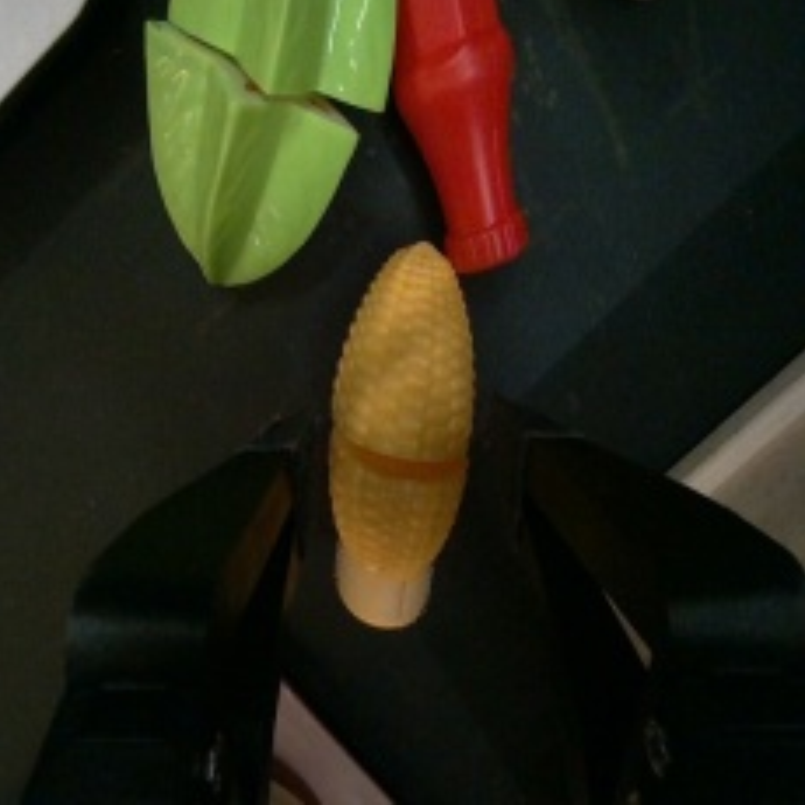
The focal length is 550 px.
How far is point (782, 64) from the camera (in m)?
0.154
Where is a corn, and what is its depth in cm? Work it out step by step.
Pixel: (400, 418)
Endpoints: (330, 435), (470, 435)
Span in the image = 470 − 330 = 140 px
Physical span ≈ 3.6 cm
Distance = focal length × physical span ÷ span in the image = 550 × 3.6 ÷ 140 = 14.1 cm
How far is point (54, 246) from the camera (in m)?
0.160
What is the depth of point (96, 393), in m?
0.168
